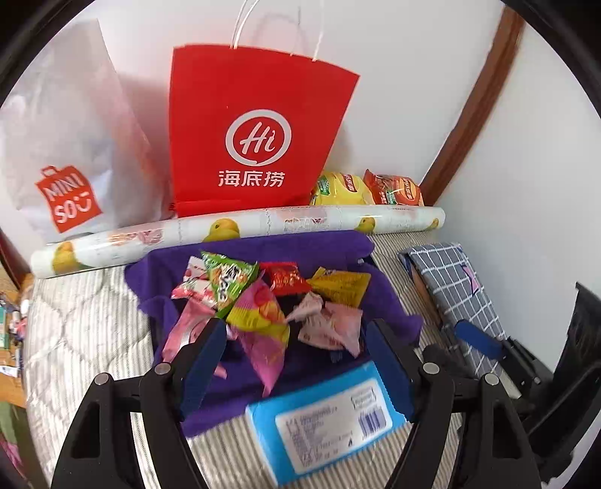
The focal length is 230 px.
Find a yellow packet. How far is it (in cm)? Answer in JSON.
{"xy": [340, 286], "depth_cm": 29.4}
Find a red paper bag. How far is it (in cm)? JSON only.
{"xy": [259, 138], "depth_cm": 26.1}
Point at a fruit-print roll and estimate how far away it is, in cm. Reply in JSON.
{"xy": [240, 229], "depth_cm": 30.5}
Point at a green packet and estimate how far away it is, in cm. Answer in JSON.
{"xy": [229, 278], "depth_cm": 23.9}
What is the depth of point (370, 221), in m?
0.400
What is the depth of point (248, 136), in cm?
25.3
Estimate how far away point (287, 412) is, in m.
0.176
